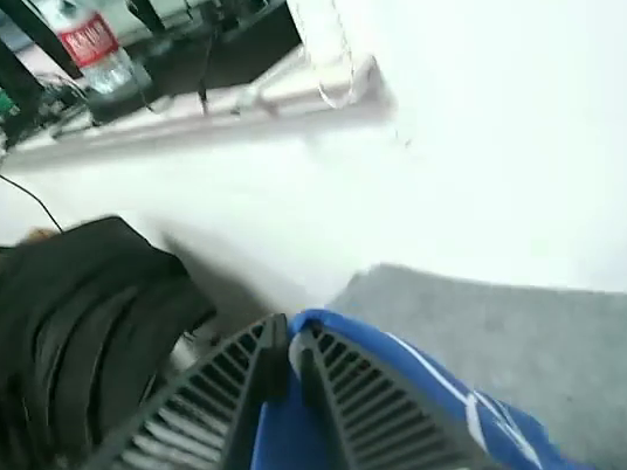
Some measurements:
z offset the surface at (2, 323) from the surface at (472, 129)	346 mm
distance camera to the surface at (19, 322)	798 mm
the surface at (362, 371)-to-surface at (83, 165) depth gap	758 mm
spatial distance the surface at (2, 323) to the surface at (83, 165)	271 mm
the surface at (195, 232) camera range	825 mm
the surface at (323, 268) camera range	716 mm
distance from the surface at (195, 232) to the surface at (323, 268)	230 mm
est. distance the surface at (362, 371) to the surface at (472, 129)	397 mm
